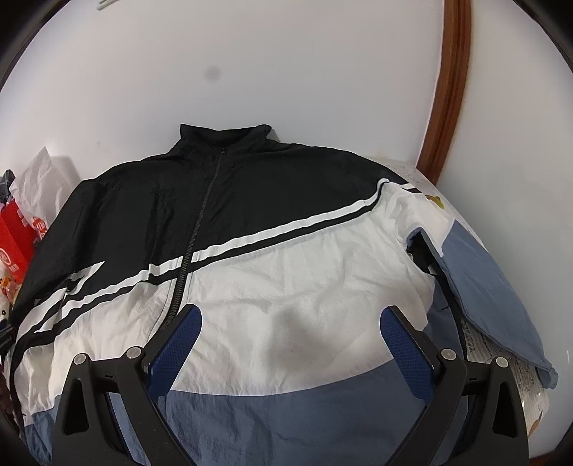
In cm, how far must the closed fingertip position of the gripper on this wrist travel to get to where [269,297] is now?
9.6

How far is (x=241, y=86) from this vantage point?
0.355 m

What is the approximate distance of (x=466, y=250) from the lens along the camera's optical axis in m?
0.280

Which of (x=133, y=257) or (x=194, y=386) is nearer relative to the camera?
(x=194, y=386)

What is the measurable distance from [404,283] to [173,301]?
26.8cm

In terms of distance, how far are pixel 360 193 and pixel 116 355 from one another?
42.6cm

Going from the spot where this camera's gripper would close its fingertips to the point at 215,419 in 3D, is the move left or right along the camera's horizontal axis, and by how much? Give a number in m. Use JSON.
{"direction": "left", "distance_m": 0.059}

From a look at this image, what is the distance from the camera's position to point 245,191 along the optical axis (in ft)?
1.147

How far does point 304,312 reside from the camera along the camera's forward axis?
219 millimetres

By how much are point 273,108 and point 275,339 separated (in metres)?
0.425

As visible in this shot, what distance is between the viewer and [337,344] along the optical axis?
192 millimetres

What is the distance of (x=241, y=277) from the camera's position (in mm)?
237

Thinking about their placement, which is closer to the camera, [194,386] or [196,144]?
[194,386]

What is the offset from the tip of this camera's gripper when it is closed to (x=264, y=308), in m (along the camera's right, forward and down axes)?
(-0.023, 0.082, 0.029)

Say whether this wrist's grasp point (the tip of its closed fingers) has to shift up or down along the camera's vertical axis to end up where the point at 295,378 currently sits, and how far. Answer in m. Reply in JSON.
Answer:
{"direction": "down", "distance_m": 0.086}

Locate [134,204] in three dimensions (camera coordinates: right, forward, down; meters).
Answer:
(-0.275, 0.323, -0.070)

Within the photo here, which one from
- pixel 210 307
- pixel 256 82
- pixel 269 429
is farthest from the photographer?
pixel 256 82

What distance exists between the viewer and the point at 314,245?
28.7 centimetres

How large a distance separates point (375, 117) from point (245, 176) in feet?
1.135

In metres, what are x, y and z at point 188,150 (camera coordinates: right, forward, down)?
(-0.203, 0.393, -0.191)

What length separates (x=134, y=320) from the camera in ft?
0.591

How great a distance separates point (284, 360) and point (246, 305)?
0.214 feet

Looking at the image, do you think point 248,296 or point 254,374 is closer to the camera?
point 254,374

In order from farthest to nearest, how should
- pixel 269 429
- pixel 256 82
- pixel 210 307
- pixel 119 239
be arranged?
pixel 256 82
pixel 119 239
pixel 210 307
pixel 269 429

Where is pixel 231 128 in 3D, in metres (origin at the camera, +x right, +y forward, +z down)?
(-0.116, 0.413, -0.243)

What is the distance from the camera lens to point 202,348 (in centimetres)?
16.7

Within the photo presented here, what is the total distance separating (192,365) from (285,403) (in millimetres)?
86
